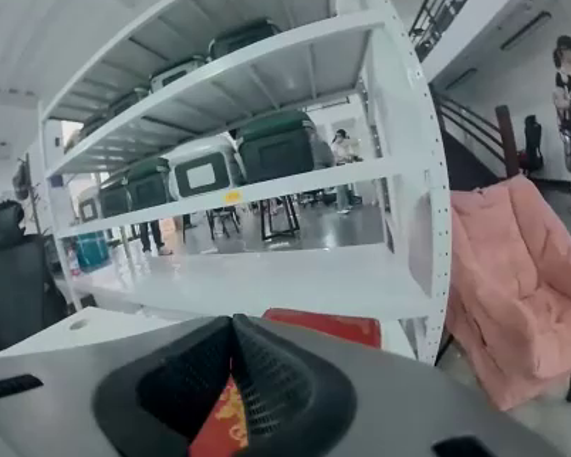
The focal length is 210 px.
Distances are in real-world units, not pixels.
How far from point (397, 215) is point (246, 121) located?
1061mm

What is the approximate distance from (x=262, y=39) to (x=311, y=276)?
1085mm

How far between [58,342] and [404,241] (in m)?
1.486

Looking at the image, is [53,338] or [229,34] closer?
[53,338]

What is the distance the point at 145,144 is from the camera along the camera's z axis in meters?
1.139

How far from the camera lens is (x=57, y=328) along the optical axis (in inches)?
14.75

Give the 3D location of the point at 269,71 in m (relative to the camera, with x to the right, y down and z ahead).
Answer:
(-0.037, -0.640, 0.761)

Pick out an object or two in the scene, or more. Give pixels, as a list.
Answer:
- book (324,329)

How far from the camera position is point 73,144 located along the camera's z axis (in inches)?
39.08

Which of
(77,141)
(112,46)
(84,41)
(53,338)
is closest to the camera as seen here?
(53,338)

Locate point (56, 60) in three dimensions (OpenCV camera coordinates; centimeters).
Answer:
(-245.8, -192.3, 110.7)

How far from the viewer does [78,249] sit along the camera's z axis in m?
3.171

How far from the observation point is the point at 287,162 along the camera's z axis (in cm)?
79.0

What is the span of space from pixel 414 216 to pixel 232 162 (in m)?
0.987

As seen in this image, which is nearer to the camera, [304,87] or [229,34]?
[229,34]

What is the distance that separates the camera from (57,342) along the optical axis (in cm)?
32.1

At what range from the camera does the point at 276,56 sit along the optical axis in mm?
655

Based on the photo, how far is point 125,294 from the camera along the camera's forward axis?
3.073 feet
